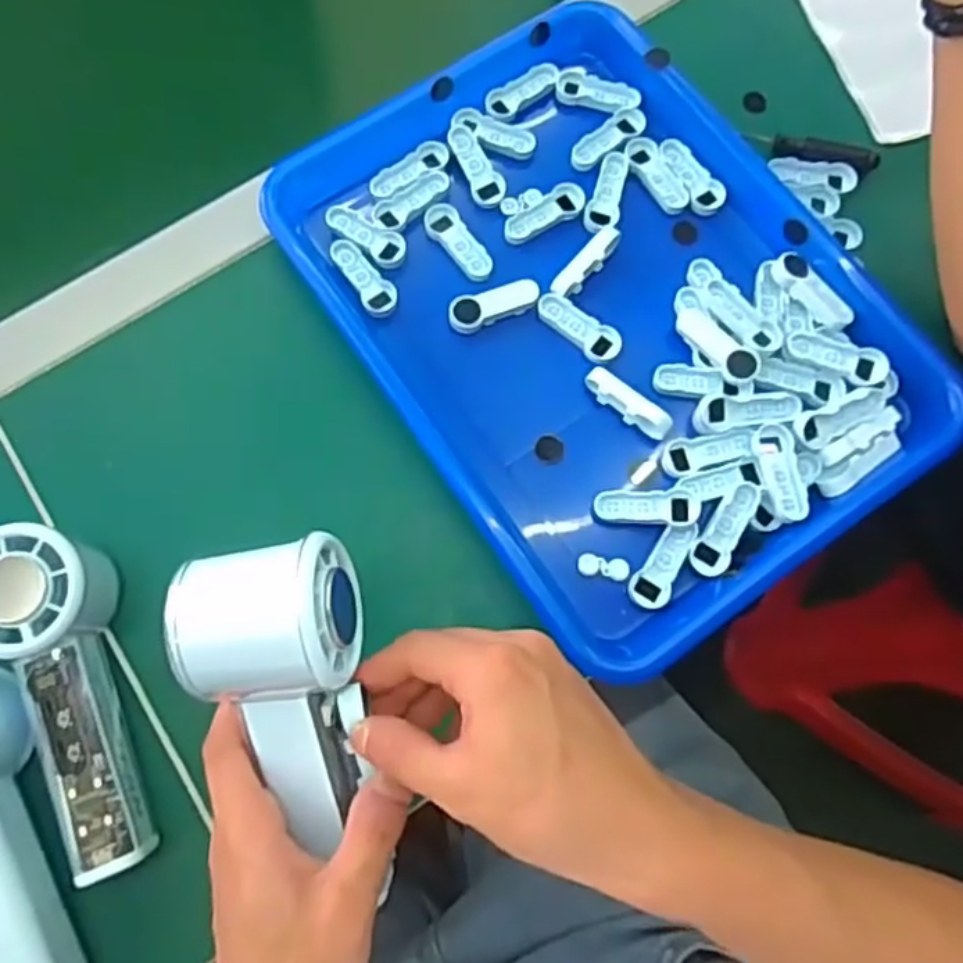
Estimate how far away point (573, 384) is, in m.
0.457
